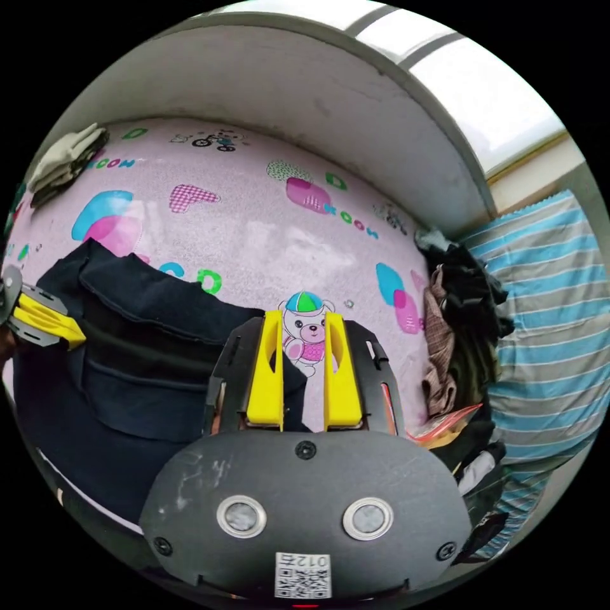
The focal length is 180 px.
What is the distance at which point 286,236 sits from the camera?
0.371 meters

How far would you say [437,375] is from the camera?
439 mm

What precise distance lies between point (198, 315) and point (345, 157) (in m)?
0.815

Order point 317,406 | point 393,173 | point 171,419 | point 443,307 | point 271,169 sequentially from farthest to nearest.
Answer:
point 393,173, point 443,307, point 271,169, point 317,406, point 171,419

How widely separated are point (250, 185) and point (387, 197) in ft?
2.406

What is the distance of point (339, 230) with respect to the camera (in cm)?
46.4

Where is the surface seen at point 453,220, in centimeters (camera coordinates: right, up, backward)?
(92.8, 56.6, -81.6)

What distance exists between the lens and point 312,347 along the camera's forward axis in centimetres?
32.3

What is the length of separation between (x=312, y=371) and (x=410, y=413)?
352 mm

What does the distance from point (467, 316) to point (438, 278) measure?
193 millimetres

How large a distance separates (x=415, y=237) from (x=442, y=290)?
37.3 centimetres

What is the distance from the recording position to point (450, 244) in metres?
0.636

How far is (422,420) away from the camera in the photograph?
0.418 meters

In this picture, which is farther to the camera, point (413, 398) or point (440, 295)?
point (440, 295)

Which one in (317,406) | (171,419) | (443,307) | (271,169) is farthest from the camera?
(443,307)

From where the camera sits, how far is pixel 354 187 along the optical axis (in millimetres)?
610

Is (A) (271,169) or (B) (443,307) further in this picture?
(B) (443,307)

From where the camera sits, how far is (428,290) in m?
0.597

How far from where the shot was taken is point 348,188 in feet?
1.919

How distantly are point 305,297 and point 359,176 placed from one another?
719 mm

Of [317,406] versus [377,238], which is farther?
[377,238]

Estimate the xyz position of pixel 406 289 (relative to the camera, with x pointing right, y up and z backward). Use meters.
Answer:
(0.345, 0.069, -0.558)

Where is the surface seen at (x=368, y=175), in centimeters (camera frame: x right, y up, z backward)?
(28.6, 62.2, -65.9)
